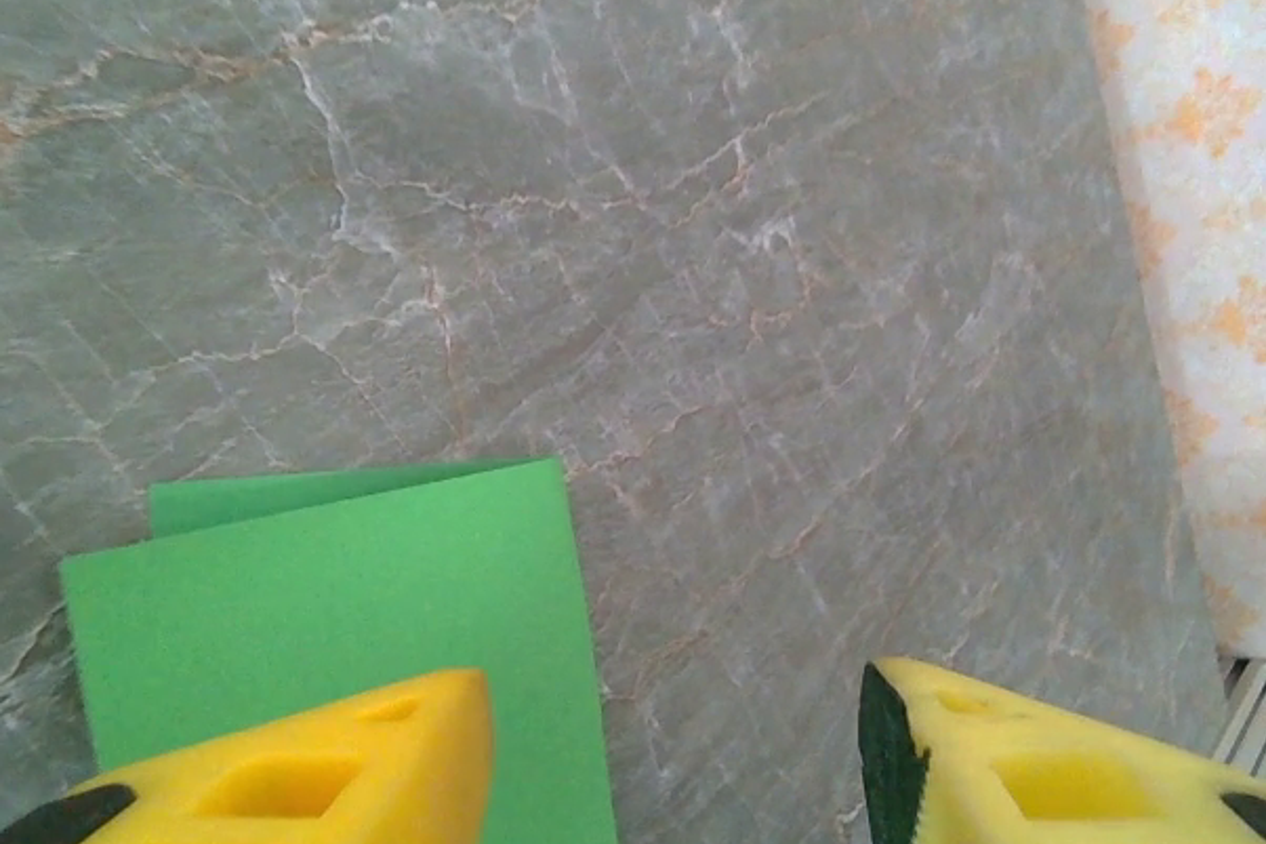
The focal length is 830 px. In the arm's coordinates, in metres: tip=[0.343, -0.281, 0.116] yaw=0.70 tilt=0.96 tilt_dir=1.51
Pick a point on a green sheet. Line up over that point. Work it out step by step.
Green sheet: at (236, 626)
Going straight down, the gripper lands at: (342, 646)
Gap right in the image ≈ -0.019 m
Gap up in the image ≈ 0.005 m
Image right, in the arm's axes = (cos(yaw), sin(yaw)) = (cos(0.70), sin(0.70)) = (0.765, 0.644)
Image up, in the arm's axes = (-sin(yaw), cos(yaw)) = (-0.644, 0.765)
Move = gap right · image right + gap up · image up = -0.019 · (0.765, 0.644) + 0.005 · (-0.644, 0.765) = (-0.018, -0.008) m
Goal = tip + move = (0.343, -0.281) + (-0.018, -0.008) = (0.325, -0.289) m
Distance to move = √((-0.018)² + (-0.008)²) = 0.01970 m
Lined up already (within 0.02 m)? 0.01970 < 0.02, so yes
